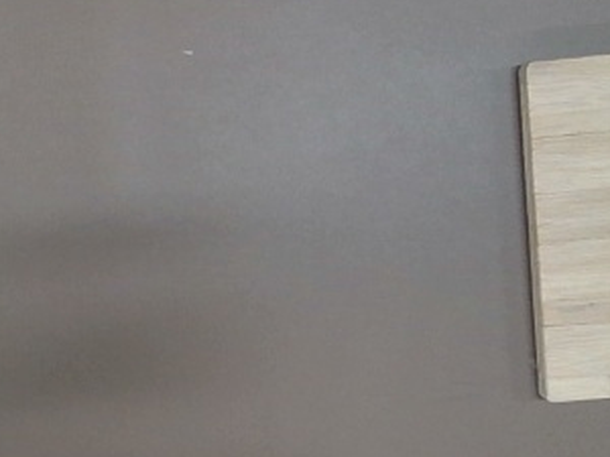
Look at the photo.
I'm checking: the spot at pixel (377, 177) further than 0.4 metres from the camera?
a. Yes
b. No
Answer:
a
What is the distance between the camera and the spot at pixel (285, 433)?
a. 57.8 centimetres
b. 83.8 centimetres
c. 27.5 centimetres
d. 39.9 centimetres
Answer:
a
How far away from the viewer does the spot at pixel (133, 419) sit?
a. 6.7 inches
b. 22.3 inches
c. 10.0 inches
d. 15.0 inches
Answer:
b
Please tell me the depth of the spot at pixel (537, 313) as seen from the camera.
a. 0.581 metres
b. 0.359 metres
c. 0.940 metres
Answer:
a
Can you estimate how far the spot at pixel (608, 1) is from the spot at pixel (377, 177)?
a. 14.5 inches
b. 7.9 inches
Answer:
b
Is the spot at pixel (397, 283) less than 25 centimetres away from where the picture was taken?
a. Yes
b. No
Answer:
b
